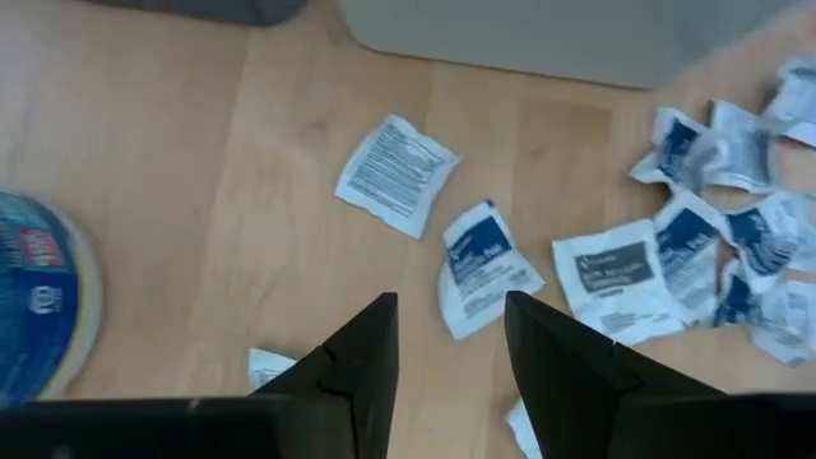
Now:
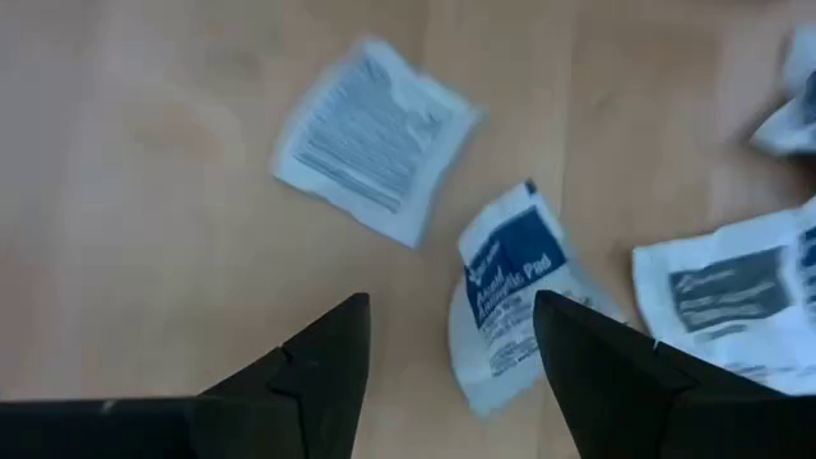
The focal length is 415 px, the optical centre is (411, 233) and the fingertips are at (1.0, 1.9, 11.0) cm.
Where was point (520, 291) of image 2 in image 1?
[483, 266]
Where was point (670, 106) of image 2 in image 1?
[577, 153]
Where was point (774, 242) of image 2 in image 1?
[639, 239]
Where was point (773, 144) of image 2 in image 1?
[642, 177]
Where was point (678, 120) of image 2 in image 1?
[583, 162]
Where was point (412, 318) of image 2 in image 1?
[416, 282]
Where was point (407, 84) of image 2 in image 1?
[416, 142]
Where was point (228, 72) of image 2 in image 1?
[309, 134]
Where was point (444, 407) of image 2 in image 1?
[434, 338]
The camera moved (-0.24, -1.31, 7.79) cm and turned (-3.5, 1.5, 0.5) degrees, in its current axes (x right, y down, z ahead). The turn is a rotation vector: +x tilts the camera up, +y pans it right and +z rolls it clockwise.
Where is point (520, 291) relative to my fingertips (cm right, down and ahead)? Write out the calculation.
In image 1: (483, 266)
Lens distortion: small
Without the rotation = (483, 266) rotated by (3.5, -1.5, -0.5) degrees = (472, 240)
Parallax in y = 240 - 291 = -51 px
Pixels from centre = 240 - 233 = 7 px
Depth = (focal length × move down - pixels from centre × move ahead) / parallax = (415 × (-1.31) - 7 × 7.79) / (-51) = (-543.65 - 54.53) / (-51) = -598.18 / (-51) = 11.7 cm
Right of the camera = (x - centre x) × depth / focal length = (520 - 411) × 11.7 / 415 = 3.1 cm
Down from the camera = (y - centre y) × depth / focal length = (291 - 233) × 11.7 / 415 = 1.6 cm
From the fingertips = (right, down, depth) - fingertips = (3.1, 1.6, 11.7) - (1.0, 1.9, 11.0) = (2.1, -0.3, 0.7) cm
Between the fingers? maybe
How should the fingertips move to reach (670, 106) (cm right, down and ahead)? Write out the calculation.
In image 1: (577, 153)
Lens distortion: small
Without the rotation = (577, 153) rotated by (3.5, -1.5, -0.5) degrees = (566, 126)
Parallax in x = 566 - 670 = -104 px
Pixels from centre = 566 - 411 = 155 px
Depth = (focal length × move right - pixels from centre × move ahead) / parallax = (415 × (-0.24) - 155 × 7.79) / (-104) = (-99.6 - 1207.45) / (-104) = -1307.05 / (-104) = 12.6 cm
Right of the camera = (x - centre x) × depth / focal length = (670 - 411) × 12.6 / 415 = 7.9 cm
Down from the camera = (y - centre y) × depth / focal length = (106 - 233) × 12.6 / 415 = -3.9 cm
From the fingertips = (right, down, depth) - fingertips = (7.9, -3.9, 12.6) - (1.0, 1.9, 11.0) = (6.9, -5.8, 1.6) cm
Between the fingers? no
